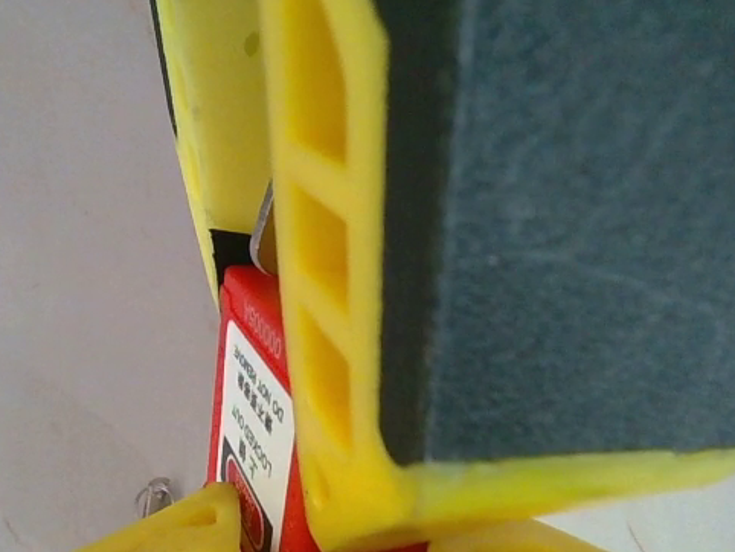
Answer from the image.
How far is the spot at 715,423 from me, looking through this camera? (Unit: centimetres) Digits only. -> 3.9
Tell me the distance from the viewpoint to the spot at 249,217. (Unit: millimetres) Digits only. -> 88
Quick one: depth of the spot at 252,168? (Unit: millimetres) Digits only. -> 85
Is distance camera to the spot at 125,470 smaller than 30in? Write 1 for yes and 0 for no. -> 1
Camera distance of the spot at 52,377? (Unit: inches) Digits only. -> 12.6
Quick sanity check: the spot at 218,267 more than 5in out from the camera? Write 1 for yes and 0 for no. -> 0
